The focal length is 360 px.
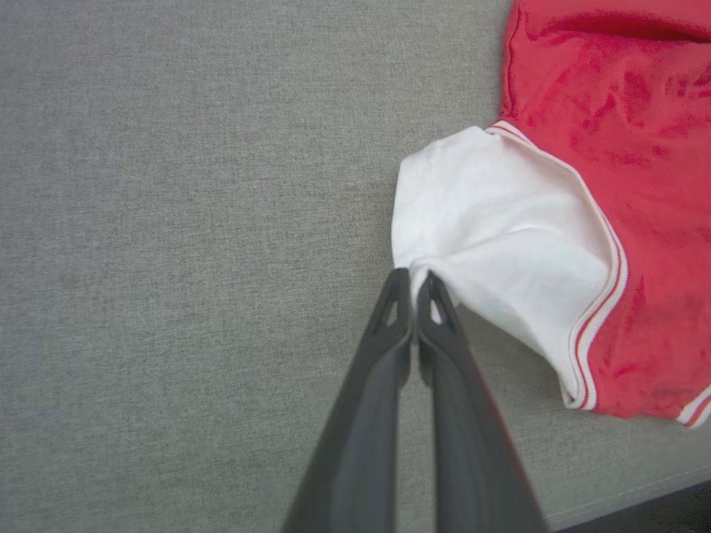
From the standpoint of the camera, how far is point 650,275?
0.176 metres

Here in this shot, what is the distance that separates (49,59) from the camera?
0.655 feet

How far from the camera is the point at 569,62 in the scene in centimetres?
20.2

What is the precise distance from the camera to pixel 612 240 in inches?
6.28

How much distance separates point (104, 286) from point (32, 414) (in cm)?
5.9

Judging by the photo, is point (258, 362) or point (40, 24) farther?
point (40, 24)

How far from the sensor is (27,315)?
16.9 cm

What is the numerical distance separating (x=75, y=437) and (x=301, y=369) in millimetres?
96

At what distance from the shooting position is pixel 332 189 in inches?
7.27

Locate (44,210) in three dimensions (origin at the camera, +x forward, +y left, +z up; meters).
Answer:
(0.178, 0.144, 0.026)

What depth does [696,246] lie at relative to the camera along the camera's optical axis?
0.600ft

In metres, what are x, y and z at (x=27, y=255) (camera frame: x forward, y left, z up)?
(0.174, 0.147, 0.005)

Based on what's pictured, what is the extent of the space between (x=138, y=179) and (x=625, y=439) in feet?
0.916

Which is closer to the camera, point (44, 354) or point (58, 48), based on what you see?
point (44, 354)

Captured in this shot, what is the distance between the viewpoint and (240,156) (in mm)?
187

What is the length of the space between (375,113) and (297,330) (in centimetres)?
12.2

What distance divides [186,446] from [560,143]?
24.2cm

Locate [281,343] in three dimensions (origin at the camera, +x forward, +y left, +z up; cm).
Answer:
(17.1, 3.4, -3.5)

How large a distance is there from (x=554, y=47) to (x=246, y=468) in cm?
28.3

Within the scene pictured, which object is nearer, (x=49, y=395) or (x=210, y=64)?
(x=49, y=395)

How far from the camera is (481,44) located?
8.31 inches
